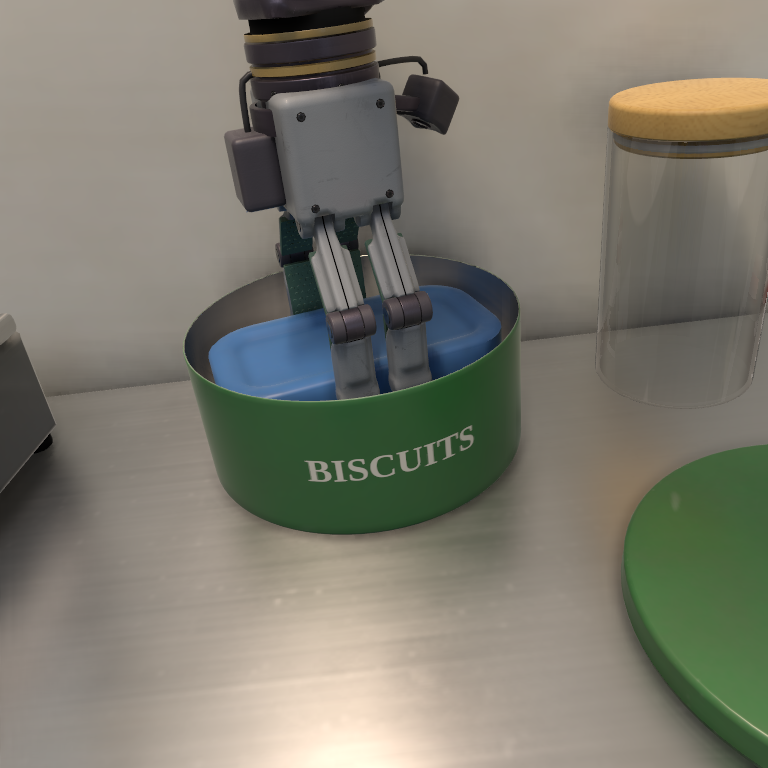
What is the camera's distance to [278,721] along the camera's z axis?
11.21 inches

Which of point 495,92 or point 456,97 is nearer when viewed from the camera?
point 456,97

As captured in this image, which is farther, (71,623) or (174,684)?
(71,623)

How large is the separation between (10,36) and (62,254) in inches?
5.41

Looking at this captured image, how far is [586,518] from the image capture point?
367 mm

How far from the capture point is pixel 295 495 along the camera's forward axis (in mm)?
366

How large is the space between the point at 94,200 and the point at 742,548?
0.438 metres

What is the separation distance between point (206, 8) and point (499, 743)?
422 mm

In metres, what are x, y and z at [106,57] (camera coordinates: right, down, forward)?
(-0.171, -0.201, 0.434)

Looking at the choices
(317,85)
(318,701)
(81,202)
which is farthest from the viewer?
(81,202)

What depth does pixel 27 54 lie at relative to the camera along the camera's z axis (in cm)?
43.1

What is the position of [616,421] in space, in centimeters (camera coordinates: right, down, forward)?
(14.5, 2.3, 43.9)

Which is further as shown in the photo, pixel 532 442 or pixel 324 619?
pixel 532 442

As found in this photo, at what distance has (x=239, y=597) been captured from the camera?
34.5 cm

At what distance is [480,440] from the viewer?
0.373m

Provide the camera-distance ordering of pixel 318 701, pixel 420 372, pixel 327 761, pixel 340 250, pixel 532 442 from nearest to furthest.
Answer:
pixel 327 761
pixel 318 701
pixel 340 250
pixel 420 372
pixel 532 442

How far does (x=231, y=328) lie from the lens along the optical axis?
1.545ft

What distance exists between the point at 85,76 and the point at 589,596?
419 millimetres

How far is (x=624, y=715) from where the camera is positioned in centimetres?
27.1

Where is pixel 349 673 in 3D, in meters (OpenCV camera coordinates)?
(-0.015, 0.124, 0.301)

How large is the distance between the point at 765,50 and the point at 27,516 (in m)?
0.543

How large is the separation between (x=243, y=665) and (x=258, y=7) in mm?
288

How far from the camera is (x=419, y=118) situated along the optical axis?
1.274ft
